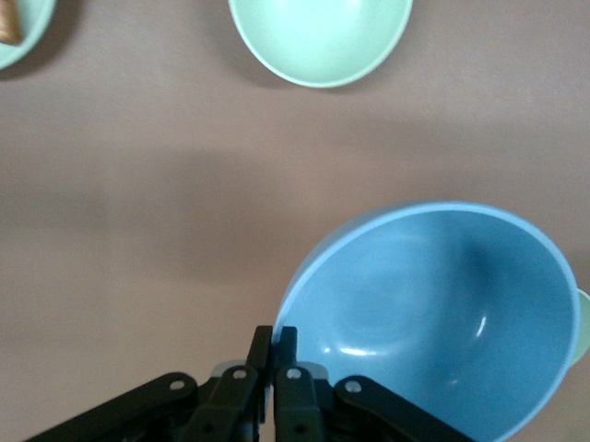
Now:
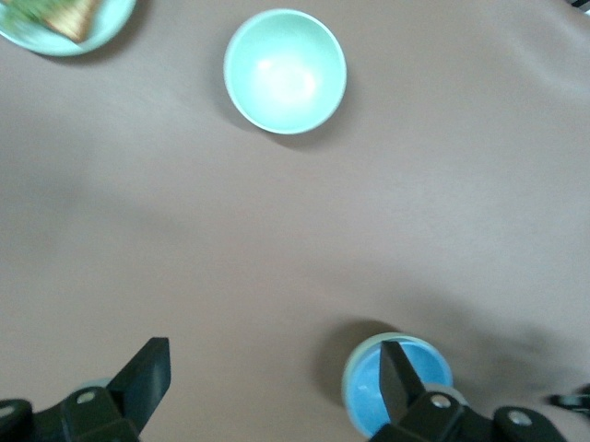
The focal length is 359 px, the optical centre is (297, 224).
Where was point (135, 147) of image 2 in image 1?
[147, 159]
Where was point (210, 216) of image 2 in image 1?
[267, 213]
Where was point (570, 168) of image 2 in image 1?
out of view
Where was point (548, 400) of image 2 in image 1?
out of view
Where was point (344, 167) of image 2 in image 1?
[420, 97]
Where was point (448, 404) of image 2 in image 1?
on the gripper
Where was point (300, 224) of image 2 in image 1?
[379, 188]
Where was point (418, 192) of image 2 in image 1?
[527, 100]
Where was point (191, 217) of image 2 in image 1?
[245, 221]
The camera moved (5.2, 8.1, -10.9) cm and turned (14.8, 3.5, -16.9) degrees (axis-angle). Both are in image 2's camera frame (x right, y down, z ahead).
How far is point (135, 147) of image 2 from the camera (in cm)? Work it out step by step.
In image 1: (147, 159)
Lens distortion: small
Corrected for the turn = (147, 159) rotated by (-14.8, -3.5, 16.9) degrees = (138, 207)
Parallax in y = 207 - 147 = 60 px
Pixels from centre = 207 - 224 = -17 px
Depth = (focal length * move down - pixels from centre * move ahead) / parallax = (359 * 8.1 - (-17) * (-10.9)) / 60 = (2907.9 - 185.3) / 60 = 2722.6 / 60 = 45.4 cm
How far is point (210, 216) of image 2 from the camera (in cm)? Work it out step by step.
In image 1: (267, 213)
Lens distortion: small
Corrected for the turn = (267, 213) rotated by (-14.8, -3.5, 16.9) degrees = (235, 294)
Parallax in y = 294 - 216 = 78 px
Pixels from centre = 294 - 224 = 70 px
Depth = (focal length * move down - pixels from centre * move ahead) / parallax = (359 * 8.1 - 70 * (-10.9)) / 78 = (2907.9 - (-763)) / 78 = 3670.9 / 78 = 47.1 cm
